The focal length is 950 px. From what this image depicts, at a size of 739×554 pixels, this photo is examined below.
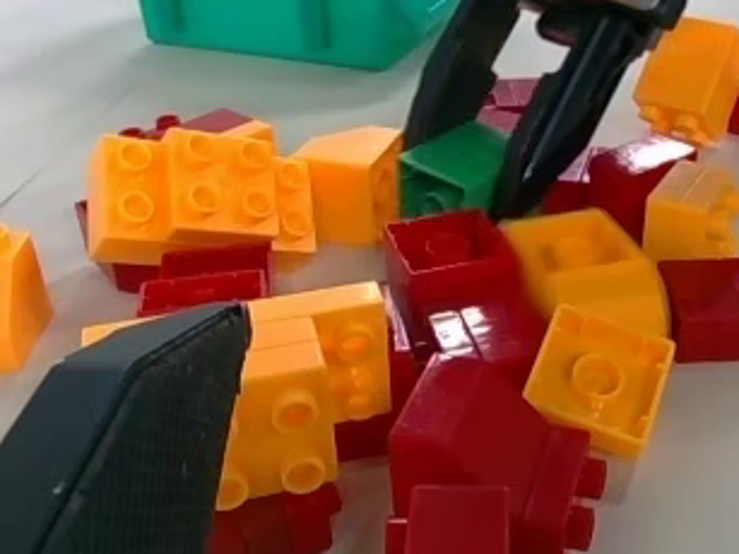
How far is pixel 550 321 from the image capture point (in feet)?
0.868

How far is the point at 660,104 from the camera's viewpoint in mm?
370

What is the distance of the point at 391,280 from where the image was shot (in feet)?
0.977

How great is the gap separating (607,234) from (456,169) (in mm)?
61

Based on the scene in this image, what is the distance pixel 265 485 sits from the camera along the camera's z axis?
0.223 metres

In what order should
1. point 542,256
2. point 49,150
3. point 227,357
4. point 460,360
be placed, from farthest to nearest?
point 49,150 → point 542,256 → point 460,360 → point 227,357

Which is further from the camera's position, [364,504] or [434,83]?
[434,83]

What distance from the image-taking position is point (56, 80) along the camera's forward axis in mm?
511

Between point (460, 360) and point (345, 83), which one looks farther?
point (345, 83)

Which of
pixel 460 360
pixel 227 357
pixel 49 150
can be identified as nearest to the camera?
pixel 227 357

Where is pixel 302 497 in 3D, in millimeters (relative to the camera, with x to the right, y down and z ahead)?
(-15, 51, 224)

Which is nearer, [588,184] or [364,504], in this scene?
[364,504]

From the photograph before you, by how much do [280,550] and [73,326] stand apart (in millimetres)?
124

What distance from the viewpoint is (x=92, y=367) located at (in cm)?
8.0

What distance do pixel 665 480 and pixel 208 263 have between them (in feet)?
0.487

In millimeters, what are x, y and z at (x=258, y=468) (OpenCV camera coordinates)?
(-25, 44, 221)

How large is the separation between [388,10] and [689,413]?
1.029 ft

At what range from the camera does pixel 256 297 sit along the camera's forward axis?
276 mm

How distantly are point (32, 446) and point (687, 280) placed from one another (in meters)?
0.240

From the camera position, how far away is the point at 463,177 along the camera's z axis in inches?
12.54

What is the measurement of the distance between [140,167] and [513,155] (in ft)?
0.386

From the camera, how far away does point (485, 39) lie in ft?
1.092

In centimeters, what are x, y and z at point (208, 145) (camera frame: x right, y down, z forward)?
(-5.0, -4.1, 30.7)
